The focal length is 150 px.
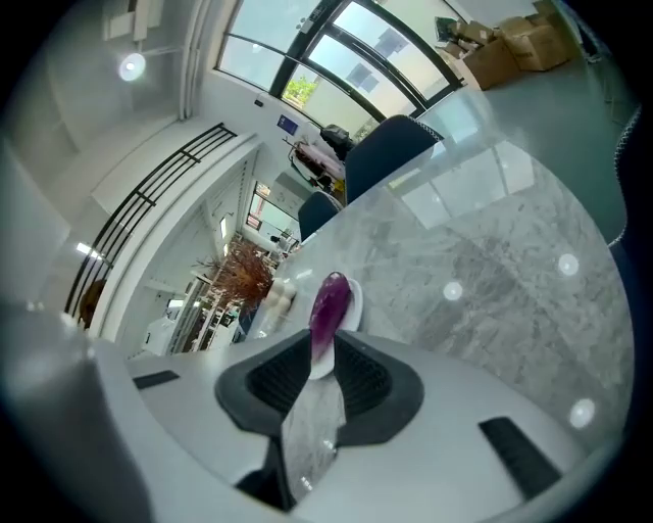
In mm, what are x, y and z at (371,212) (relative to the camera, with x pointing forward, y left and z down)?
(344, -106, -106)

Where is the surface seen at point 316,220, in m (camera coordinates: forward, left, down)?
(0.732, 0.046, -0.185)

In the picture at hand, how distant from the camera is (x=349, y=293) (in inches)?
9.58

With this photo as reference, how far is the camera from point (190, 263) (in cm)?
343.4

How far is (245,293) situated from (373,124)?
369.8cm

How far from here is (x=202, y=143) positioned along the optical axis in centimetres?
247.5

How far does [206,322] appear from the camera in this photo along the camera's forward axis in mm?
1787

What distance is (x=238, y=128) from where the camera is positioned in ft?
9.370

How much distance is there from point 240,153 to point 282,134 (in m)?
1.036

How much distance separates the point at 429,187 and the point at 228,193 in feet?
16.479

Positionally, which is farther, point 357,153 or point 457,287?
point 357,153

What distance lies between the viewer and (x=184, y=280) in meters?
3.393

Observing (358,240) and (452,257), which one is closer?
(452,257)

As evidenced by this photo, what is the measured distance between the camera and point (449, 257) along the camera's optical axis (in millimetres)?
144

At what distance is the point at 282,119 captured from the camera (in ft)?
8.450

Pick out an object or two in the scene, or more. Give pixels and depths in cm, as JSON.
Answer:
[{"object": "eggplant", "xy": [329, 307], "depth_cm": 22.5}]

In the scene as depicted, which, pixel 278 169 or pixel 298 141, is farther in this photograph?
pixel 278 169

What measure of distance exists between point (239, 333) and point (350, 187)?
2586 mm
